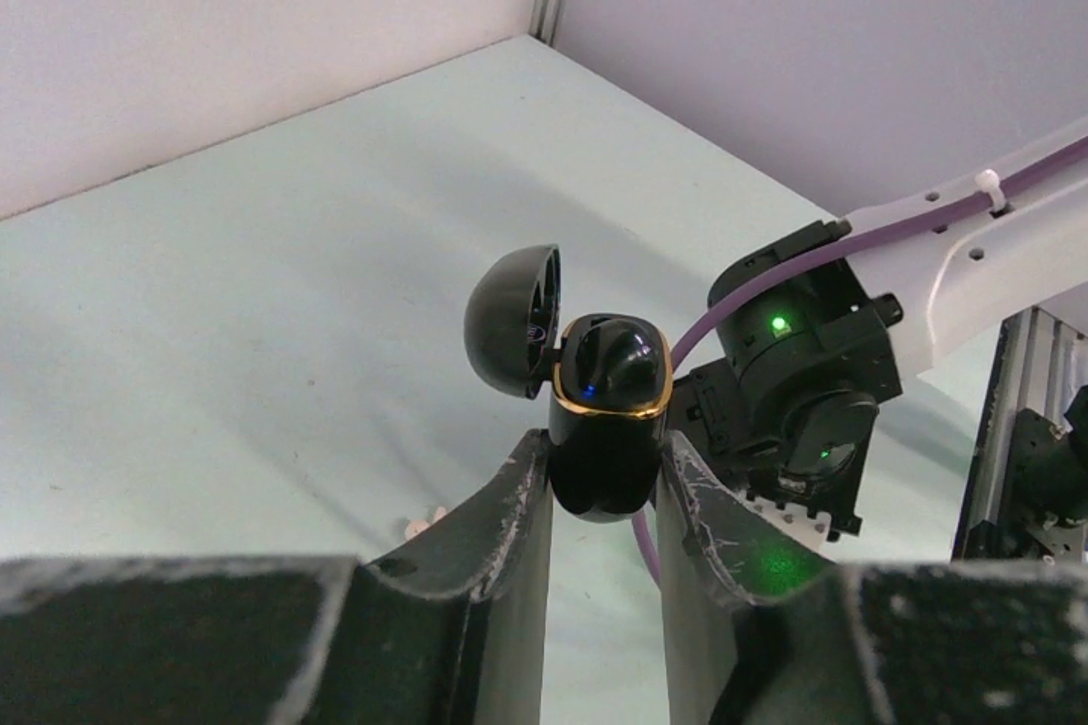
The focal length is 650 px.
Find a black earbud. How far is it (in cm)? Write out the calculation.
Location: (606, 369)
Edge pixels: (507, 255), (653, 486)
Size in the image = √((653 - 507)² + (486 - 255)²) = 273 px
Actual size ≈ 5.2 cm
Distance = focal length × actual size / size in the image = 650 × 5.2 / 273 = 12.4 cm
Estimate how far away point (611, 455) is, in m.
0.118
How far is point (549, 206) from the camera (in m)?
0.645
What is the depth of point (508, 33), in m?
0.858
